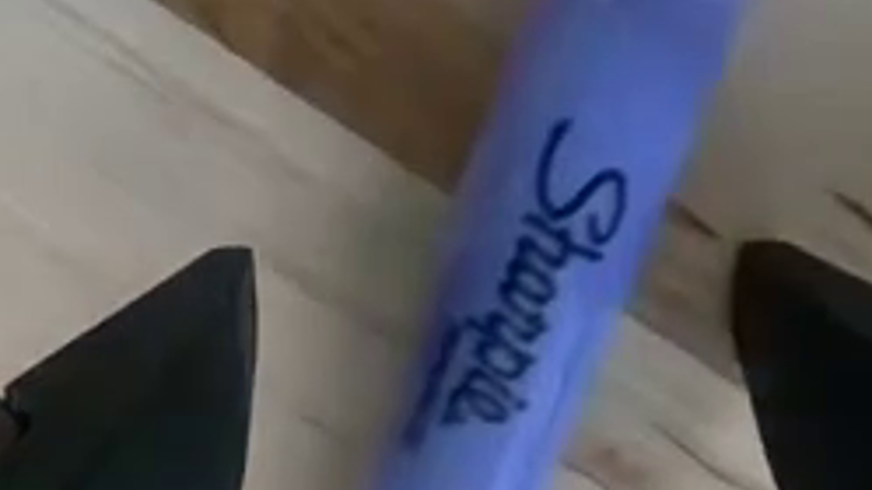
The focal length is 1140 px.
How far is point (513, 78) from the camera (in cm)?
9.4
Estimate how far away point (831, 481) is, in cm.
8.8
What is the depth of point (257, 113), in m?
0.108
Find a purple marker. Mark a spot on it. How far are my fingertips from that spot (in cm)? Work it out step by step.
Where the fingertips would meet: at (516, 291), depth ≈ 10.9 cm
Purple marker: at (579, 180), depth ≈ 9.1 cm
Forward = object depth − fingertip depth = 9.1 − 10.9 = -1.8 cm
Right of the fingertips ≈ 0.3 cm
Down from the fingertips ≈ -1.2 cm
Total distance = √(forward² + right² + down²) = √((-1.8)² + 0.3² + (-1.2)²) = 2.2 cm
